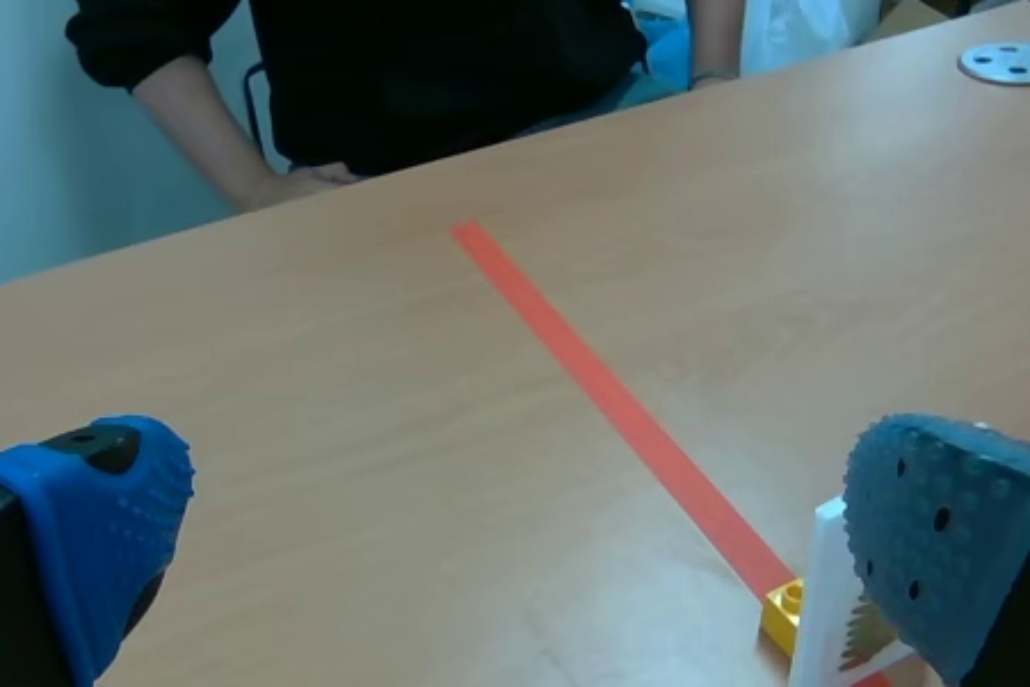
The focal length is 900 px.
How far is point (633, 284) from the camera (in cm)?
51.8
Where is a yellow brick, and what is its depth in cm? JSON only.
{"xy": [777, 619], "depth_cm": 33.2}
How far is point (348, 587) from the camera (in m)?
0.375
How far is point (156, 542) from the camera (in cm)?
10.7
